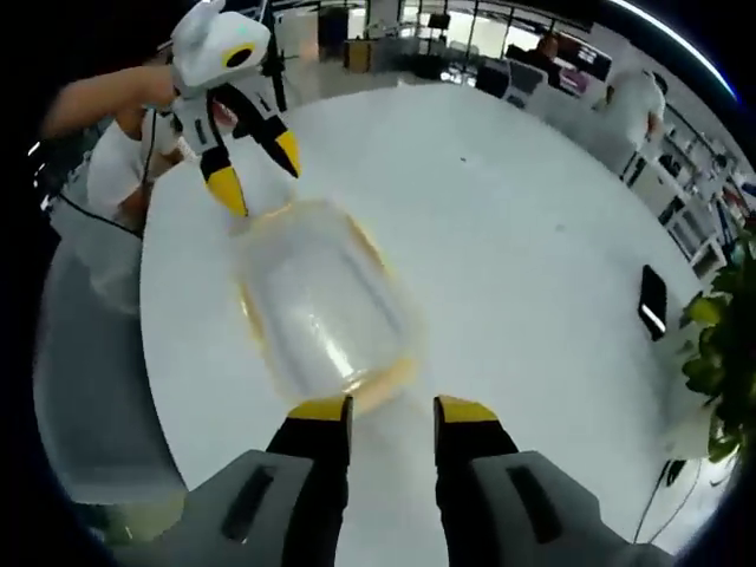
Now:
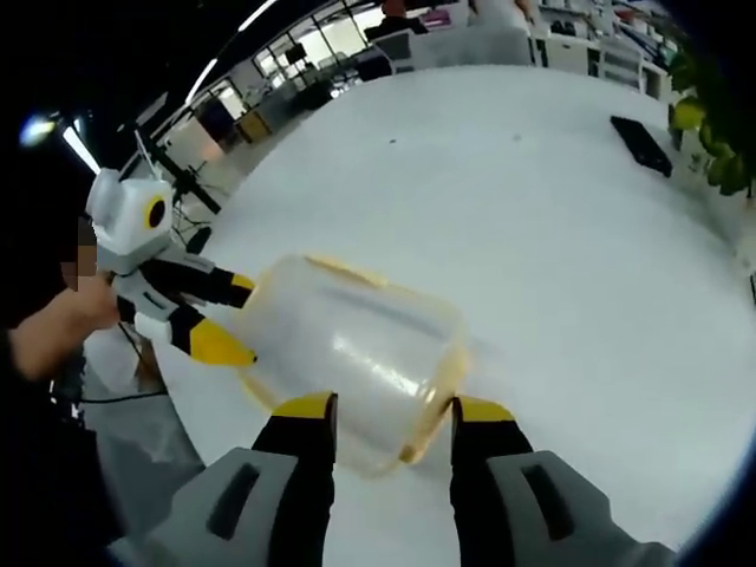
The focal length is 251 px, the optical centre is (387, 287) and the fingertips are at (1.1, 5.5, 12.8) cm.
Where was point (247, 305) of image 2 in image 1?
[267, 216]
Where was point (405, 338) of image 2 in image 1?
[371, 319]
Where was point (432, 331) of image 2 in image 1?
[395, 325]
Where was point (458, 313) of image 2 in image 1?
[425, 328]
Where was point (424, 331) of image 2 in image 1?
[389, 321]
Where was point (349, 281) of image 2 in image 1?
[365, 255]
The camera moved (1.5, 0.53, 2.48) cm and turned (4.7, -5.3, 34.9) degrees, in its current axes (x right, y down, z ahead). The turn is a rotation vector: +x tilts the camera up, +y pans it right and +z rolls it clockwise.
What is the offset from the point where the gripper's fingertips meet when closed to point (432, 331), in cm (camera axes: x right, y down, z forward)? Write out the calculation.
Same point in image 1: (395, 325)
Lens distortion: too large to triangulate
Depth by eye: about 18.6 cm
Right of the camera = (x - centre x) * depth / focal length = (432 - 387) * 18.6 / 251 = 3.3 cm
Down from the camera = (y - centre y) * depth / focal length = (331 - 287) * 18.6 / 251 = 3.3 cm
From the fingertips = (right, down, depth) - fingertips = (3.3, 3.3, 18.6) - (1.1, 5.5, 12.8) = (2.2, -2.2, 5.8) cm
Would closing now pinch that exact spot? no
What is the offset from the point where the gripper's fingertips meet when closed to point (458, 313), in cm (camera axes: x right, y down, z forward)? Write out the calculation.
Same point in image 1: (425, 328)
Lens distortion: too large to triangulate
Depth by eye: about 20.1 cm
Right of the camera: about 5.9 cm
Down from the camera: about 2.1 cm
From the fingertips = (right, down, depth) - fingertips = (5.9, 2.1, 20.1) - (1.1, 5.5, 12.8) = (4.8, -3.4, 7.3) cm
Would closing now pinch that exact spot? no
